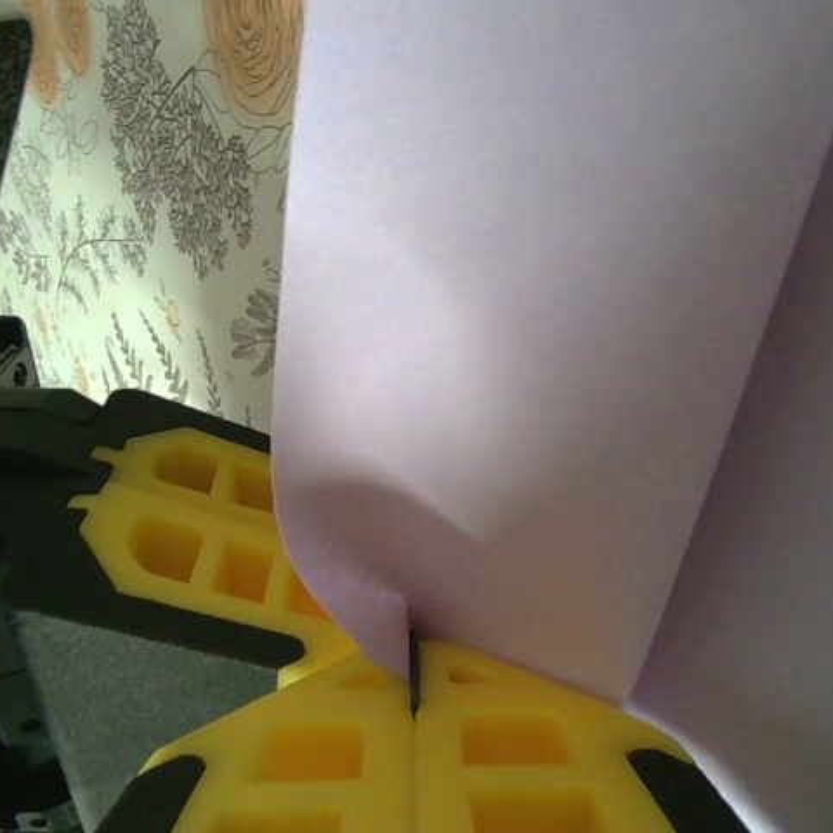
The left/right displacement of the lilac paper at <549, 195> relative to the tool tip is 0.4 inches to the right.
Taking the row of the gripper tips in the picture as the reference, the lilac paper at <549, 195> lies above it.
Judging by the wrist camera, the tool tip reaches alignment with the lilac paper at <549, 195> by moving up.
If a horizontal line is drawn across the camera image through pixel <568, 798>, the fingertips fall above it.
